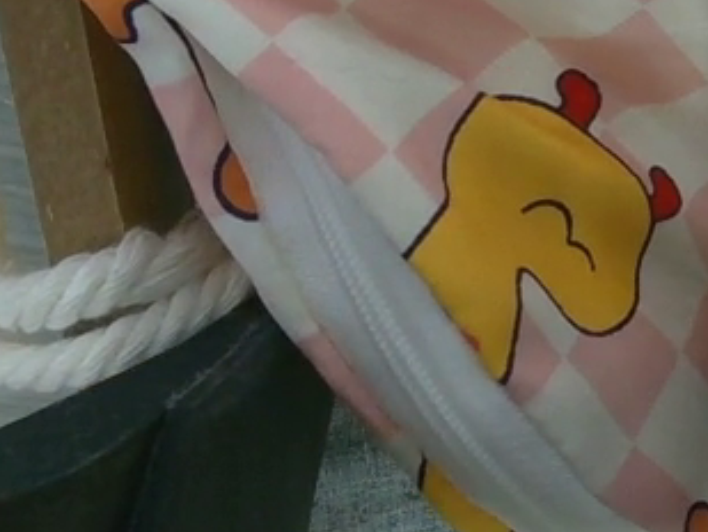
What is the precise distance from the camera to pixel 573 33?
0.354ft

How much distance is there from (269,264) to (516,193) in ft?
0.100

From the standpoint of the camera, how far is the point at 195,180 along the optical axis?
12.1 centimetres

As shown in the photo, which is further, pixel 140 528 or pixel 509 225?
pixel 509 225

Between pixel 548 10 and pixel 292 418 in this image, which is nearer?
pixel 548 10

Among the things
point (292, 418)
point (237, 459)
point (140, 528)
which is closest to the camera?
point (140, 528)

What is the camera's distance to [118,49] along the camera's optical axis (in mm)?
125

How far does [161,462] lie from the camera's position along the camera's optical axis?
9.1 cm

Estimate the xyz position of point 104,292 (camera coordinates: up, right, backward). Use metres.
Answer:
(-0.003, -0.029, -0.128)

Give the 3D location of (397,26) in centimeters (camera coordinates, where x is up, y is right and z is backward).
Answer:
(2.7, 0.5, -11.0)

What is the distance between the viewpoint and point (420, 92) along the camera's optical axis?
0.112 m

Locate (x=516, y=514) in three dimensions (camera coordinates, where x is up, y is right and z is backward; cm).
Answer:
(-3.2, 2.1, -12.8)

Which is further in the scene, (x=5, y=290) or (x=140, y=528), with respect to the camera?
(x=5, y=290)

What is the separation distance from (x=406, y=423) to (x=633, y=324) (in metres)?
0.031

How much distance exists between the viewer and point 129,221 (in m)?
0.129

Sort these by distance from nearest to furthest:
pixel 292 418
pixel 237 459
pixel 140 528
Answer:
pixel 140 528, pixel 237 459, pixel 292 418

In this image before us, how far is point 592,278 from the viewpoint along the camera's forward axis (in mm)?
119

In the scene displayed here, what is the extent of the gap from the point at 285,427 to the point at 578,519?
39 millimetres

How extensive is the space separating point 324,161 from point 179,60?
0.020m

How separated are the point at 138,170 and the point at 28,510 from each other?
0.214ft

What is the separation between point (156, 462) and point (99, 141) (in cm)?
4.9

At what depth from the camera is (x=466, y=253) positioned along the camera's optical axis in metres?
0.115

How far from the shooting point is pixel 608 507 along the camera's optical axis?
0.125 meters
